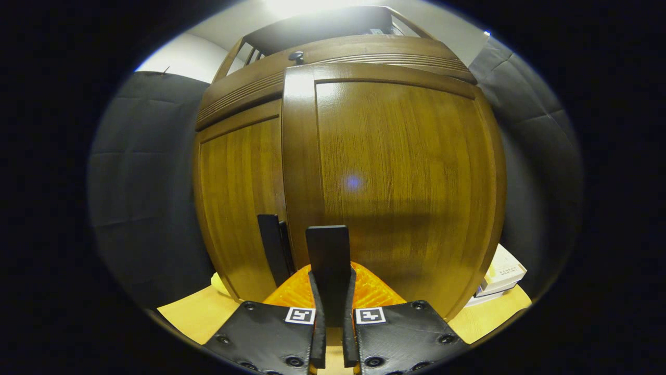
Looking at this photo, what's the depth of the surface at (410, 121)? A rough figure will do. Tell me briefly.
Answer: Somewhere near 169 mm.
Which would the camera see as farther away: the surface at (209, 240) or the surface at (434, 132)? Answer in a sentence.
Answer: I'd go with the surface at (209, 240).
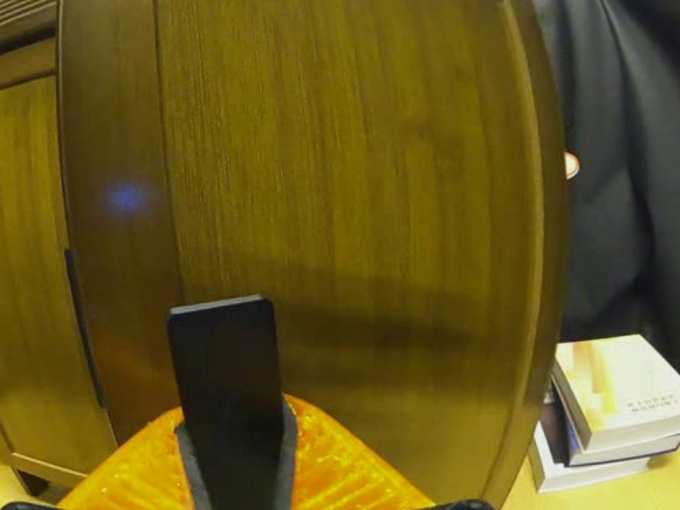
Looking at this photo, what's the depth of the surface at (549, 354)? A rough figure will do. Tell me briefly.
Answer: Somewhere near 296 mm.
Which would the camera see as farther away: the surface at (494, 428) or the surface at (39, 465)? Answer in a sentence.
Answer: I'd go with the surface at (39, 465).
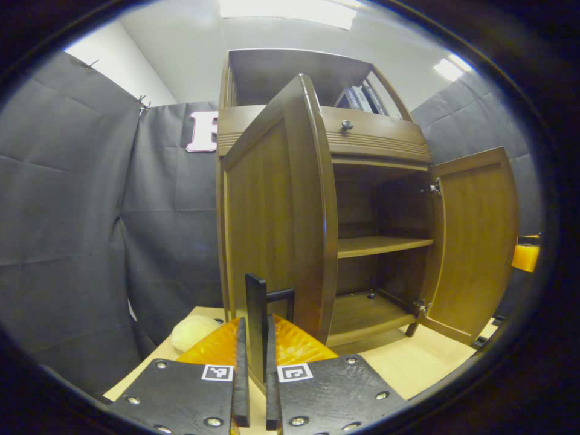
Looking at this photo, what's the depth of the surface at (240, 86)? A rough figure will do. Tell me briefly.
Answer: Somewhere near 724 mm.
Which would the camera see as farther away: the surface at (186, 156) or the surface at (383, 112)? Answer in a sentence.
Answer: I'd go with the surface at (186, 156).
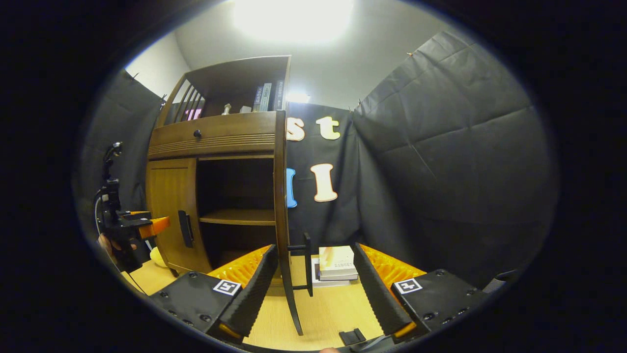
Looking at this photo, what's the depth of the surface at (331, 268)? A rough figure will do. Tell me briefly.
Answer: Somewhere near 529 mm.
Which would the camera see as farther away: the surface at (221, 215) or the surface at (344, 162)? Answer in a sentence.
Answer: I'd go with the surface at (344, 162).
